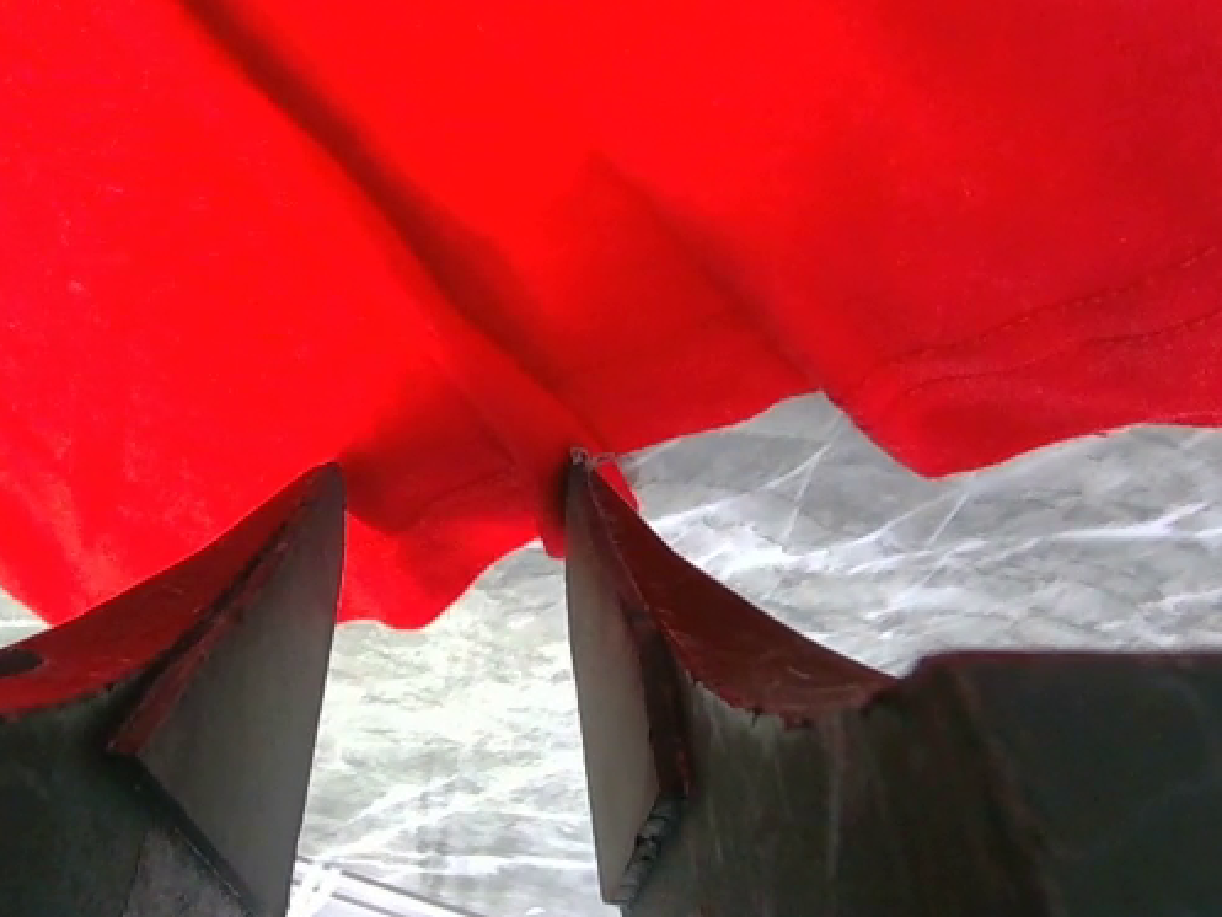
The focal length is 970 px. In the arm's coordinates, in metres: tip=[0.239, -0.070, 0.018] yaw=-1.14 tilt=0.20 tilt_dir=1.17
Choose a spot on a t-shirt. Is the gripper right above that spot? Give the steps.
T-shirt: at (419, 153)
Spot straight below the gripper: (451, 478)
Gap right in the picture ≈ -0.003 m
Gap up in the picture ≈ 0.054 m
Picture right, in the arm's axes = (cos(yaw), sin(yaw)) = (cos(-1.14), sin(-1.14)) = (0.418, -0.909)
Picture up, in the arm's axes = (-sin(yaw), cos(yaw)) = (0.909, 0.418)
Move = gap right * picture right + gap up * picture up = -0.003 * (0.418, -0.909) + 0.054 * (0.909, 0.418) = (0.048, 0.025) m
Goal = tip + move = (0.239, -0.070) + (0.048, 0.025) = (0.287, -0.045) m
Distance to move = sqrt(0.048^2 + 0.025^2) = 0.054 m
Lined up (within 0.02 m)? 0.054 >= 0.02, so no
